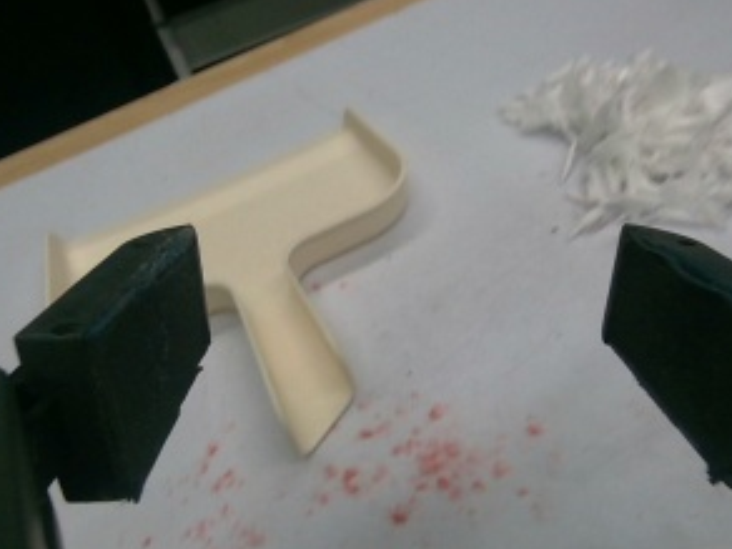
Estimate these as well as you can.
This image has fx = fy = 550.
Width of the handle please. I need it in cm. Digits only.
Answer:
2.9
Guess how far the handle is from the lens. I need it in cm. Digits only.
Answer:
21.2
